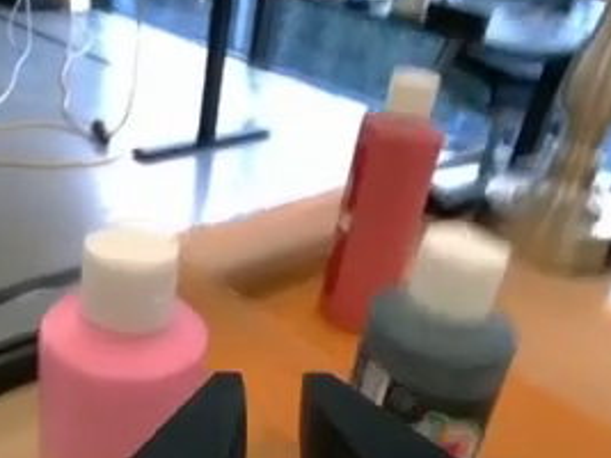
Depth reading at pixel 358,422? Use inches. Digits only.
3.4
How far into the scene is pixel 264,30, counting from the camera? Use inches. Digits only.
171.6
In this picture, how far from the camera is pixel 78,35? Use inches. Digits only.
176.2
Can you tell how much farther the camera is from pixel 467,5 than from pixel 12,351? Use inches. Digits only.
69.5
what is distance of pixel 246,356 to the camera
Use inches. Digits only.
17.5
